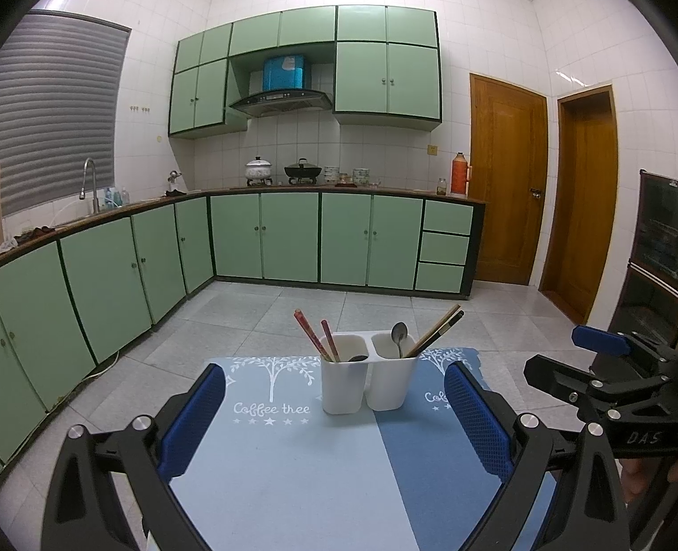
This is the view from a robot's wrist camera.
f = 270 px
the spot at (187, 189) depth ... 95.0 in
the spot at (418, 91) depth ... 63.2 in
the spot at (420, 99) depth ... 64.1 in
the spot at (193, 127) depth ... 74.5 in
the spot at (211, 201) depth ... 79.3 in
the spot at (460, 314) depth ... 13.3 in
